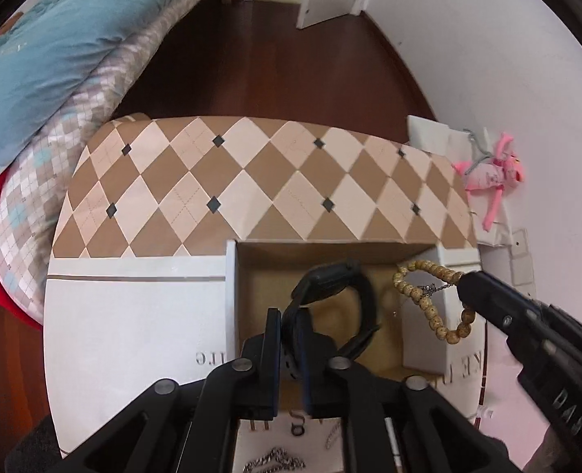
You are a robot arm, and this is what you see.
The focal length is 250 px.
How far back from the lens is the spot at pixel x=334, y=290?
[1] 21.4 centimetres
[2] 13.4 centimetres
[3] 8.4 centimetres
[2] 13.4 centimetres
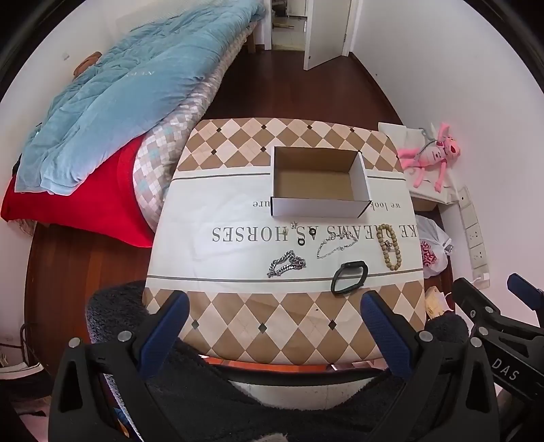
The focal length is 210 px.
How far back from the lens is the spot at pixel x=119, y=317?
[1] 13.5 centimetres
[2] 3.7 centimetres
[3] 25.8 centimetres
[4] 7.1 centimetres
[3] 25.8 centimetres
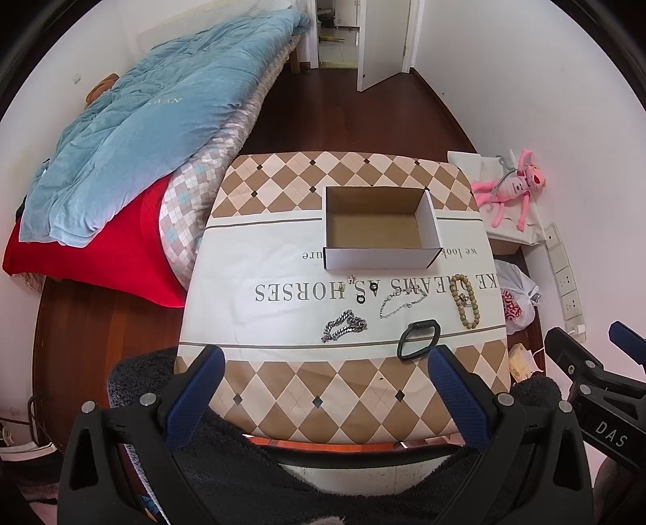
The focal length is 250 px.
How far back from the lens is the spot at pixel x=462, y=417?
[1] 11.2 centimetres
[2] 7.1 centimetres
[2] 7.1 centimetres
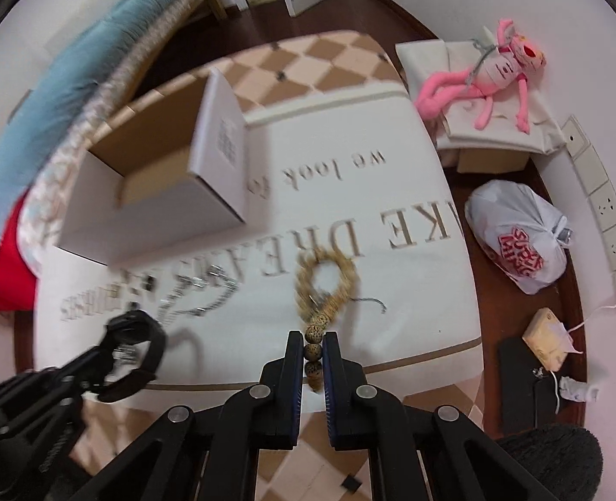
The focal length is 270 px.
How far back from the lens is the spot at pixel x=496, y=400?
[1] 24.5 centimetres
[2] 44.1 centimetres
[2] 44.1 centimetres
